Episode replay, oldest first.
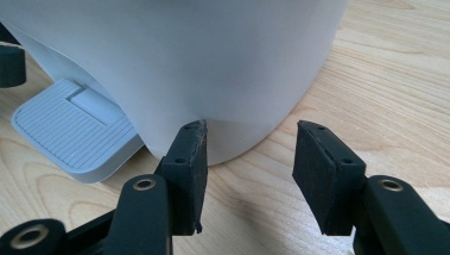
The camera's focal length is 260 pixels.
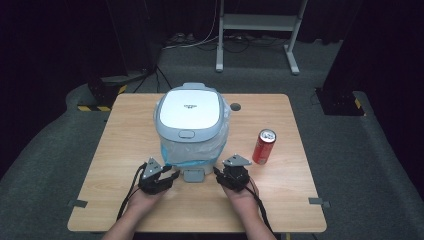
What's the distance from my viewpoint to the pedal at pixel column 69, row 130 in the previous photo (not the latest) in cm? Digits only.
13.4
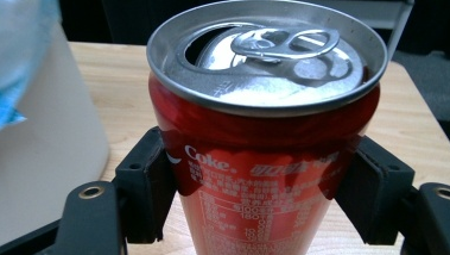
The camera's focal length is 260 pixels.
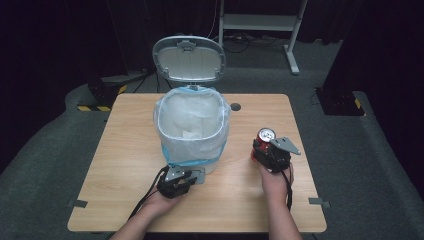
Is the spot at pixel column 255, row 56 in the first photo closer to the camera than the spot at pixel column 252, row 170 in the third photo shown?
no
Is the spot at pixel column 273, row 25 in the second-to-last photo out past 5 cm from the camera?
yes
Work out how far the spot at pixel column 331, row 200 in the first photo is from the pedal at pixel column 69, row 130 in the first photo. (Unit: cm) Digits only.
12.8
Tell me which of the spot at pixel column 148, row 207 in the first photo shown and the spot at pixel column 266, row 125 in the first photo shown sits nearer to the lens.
spot at pixel column 148, row 207 in the first photo shown
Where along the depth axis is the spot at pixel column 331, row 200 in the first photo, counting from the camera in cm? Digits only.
7.3
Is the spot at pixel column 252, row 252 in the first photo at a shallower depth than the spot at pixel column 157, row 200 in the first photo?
no
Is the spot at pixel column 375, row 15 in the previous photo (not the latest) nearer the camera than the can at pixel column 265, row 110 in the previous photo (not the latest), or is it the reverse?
can at pixel column 265, row 110 in the previous photo (not the latest)
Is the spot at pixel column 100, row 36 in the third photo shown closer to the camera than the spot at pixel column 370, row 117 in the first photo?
no
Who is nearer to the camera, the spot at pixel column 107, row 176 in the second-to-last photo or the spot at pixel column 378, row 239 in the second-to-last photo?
spot at pixel column 378, row 239 in the second-to-last photo
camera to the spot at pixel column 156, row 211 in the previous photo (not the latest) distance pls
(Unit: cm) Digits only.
7.7
